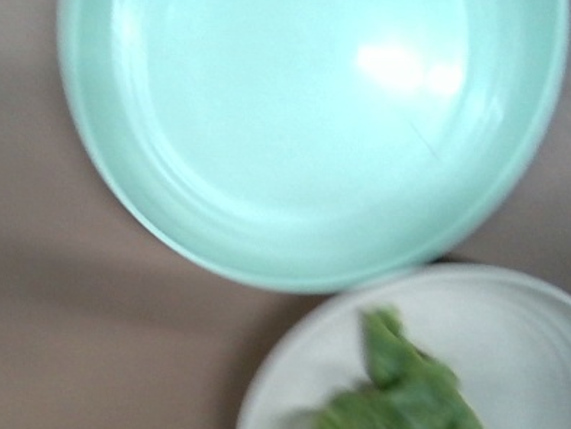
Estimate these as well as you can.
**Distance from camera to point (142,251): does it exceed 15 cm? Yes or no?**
Yes.

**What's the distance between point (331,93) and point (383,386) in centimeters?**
14.4 cm.

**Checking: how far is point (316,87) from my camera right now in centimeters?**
25.3 cm.

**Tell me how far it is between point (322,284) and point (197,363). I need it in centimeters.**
8.2 cm.

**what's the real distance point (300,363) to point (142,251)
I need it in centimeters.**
9.5 cm.

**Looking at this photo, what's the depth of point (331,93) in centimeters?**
25.4 cm.

